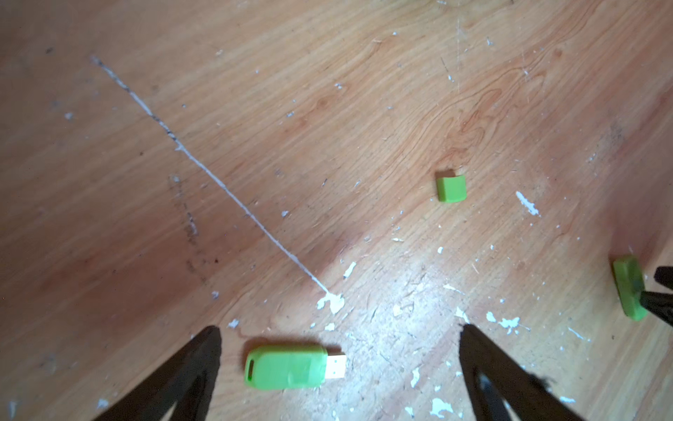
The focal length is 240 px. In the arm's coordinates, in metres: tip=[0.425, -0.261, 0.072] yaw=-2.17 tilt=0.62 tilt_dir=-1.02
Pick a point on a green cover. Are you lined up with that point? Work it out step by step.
Green cover: pixel (452, 189)
Where the gripper would land, going straight down: (318, 301)
Error right in the image ≈ 0.090 m
Error up in the image ≈ 0.065 m
Image right, in the arm's axes = (cos(yaw), sin(yaw)) = (cos(-2.17), sin(-2.17)) = (-0.564, -0.826)
Image up, in the arm's axes = (-sin(yaw), cos(yaw)) = (0.826, -0.564)
Move = error right × image right + error up × image up = 0.090 × (-0.564, -0.826) + 0.065 × (0.826, -0.564) = (0.003, -0.111) m
Goal = tip + move = (0.425, -0.261) + (0.003, -0.111) = (0.428, -0.372) m
Distance to move = √(0.003² + (-0.111)²) = 0.111 m
Lined up (within 0.02 m)? 0.111 ≥ 0.02, so no
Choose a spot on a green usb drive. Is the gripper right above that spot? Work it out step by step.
Green usb drive: pixel (279, 366)
Where the gripper would land, going straight down: (318, 301)
Error right in the image ≈ -0.023 m
Error up in the image ≈ -0.029 m
Image right, in the arm's axes = (cos(yaw), sin(yaw)) = (cos(-2.17), sin(-2.17)) = (-0.564, -0.826)
Image up, in the arm's axes = (-sin(yaw), cos(yaw)) = (0.826, -0.564)
Move = error right × image right + error up × image up = -0.023 × (-0.564, -0.826) + (-0.029) × (0.826, -0.564) = (-0.011, 0.035) m
Goal = tip + move = (0.425, -0.261) + (-0.011, 0.035) = (0.414, -0.226) m
Distance to move = √((-0.011)² + 0.035²) = 0.037 m
Lined up (within 0.02 m)? 0.037 ≥ 0.02, so no
